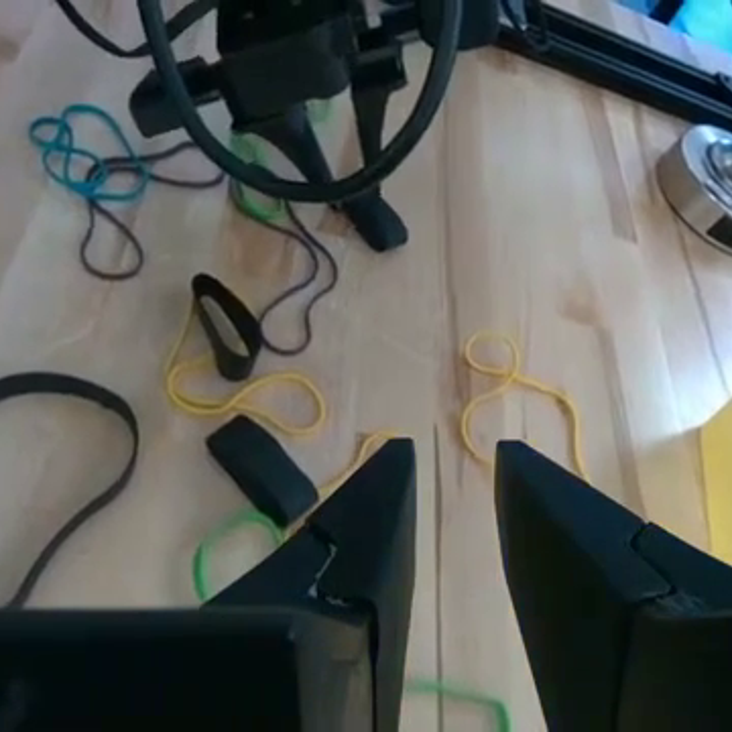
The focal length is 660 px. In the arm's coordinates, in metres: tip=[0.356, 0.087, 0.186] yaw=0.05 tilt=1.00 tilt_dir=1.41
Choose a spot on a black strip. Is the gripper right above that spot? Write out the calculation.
Black strip: at (33, 383)
Where the gripper would land: (280, 677)
Offset right in the image ≈ -0.122 m
Offset up in the image ≈ 0.108 m
Image right, in the arm's axes = (cos(yaw), sin(yaw)) = (cos(0.05), sin(0.05)) = (0.999, 0.050)
Image up, in the arm's axes = (-sin(yaw), cos(yaw)) = (-0.050, 0.999)
Move = offset right × image right + offset up × image up = -0.122 × (0.999, 0.050) + 0.108 × (-0.050, 0.999) = (-0.127, 0.102) m
Goal = tip + move = (0.356, 0.087) + (-0.127, 0.102) = (0.229, 0.189) m
Length of the move = √((-0.127)² + 0.102²) = 0.163 m
Lined up (within 0.02 m)? 0.163 ≥ 0.02, so no
